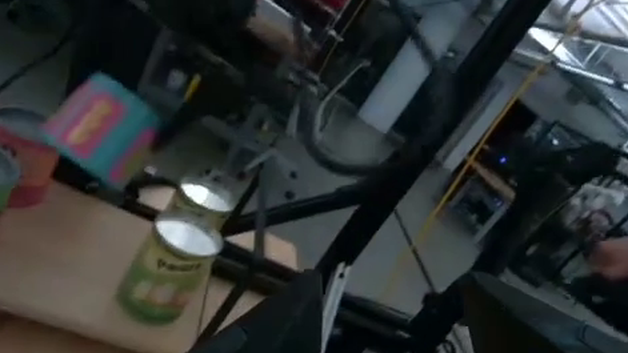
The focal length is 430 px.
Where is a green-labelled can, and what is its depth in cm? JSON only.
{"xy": [202, 200], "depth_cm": 48.3}
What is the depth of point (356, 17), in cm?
465.3
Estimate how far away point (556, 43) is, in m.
4.762
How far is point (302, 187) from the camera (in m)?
3.267
